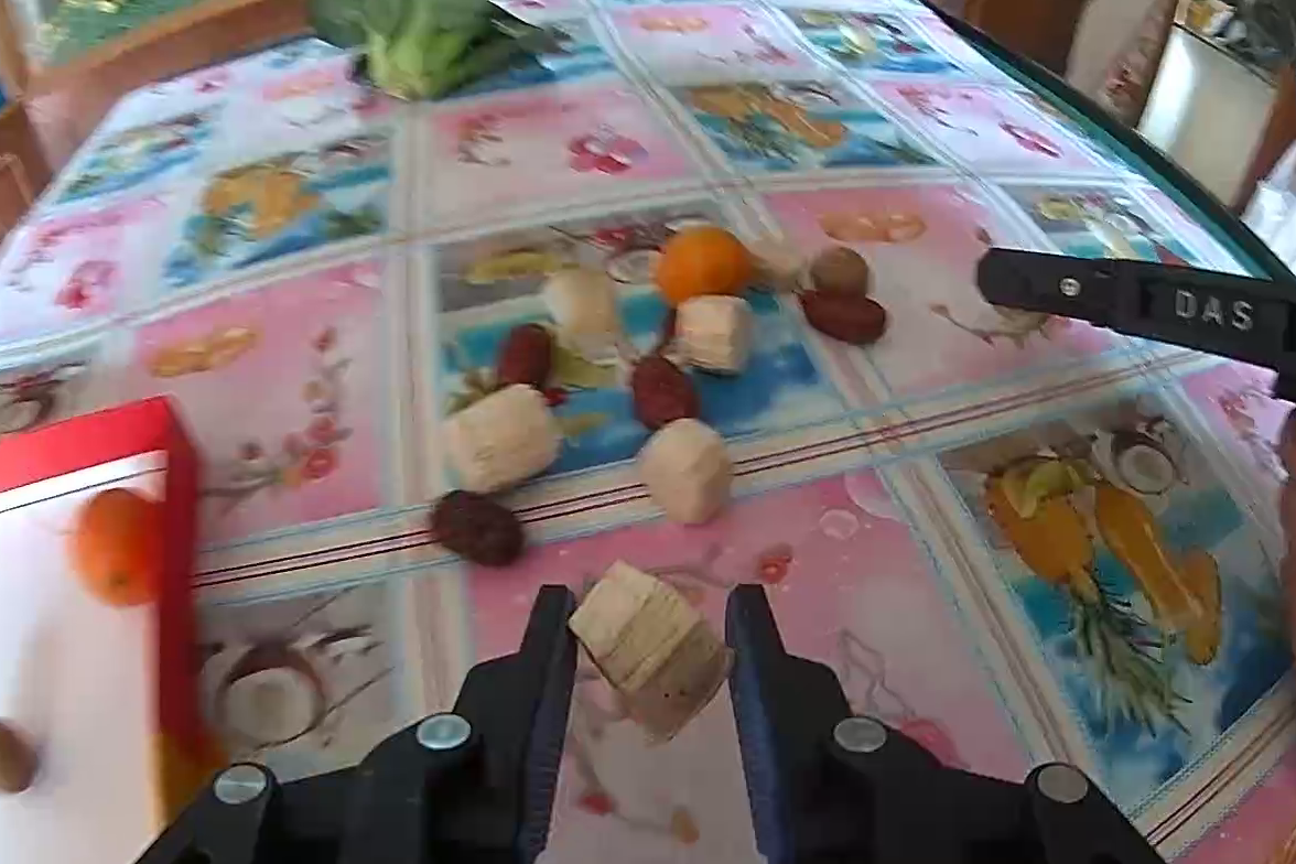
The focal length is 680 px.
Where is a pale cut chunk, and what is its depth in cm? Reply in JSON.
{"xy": [651, 657], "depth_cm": 10.6}
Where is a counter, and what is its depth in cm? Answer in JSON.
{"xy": [875, 616], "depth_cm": 16.8}
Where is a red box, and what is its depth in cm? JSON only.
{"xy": [181, 484], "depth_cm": 17.3}
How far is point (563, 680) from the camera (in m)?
0.102
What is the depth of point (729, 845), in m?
0.131
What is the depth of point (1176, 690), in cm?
14.5
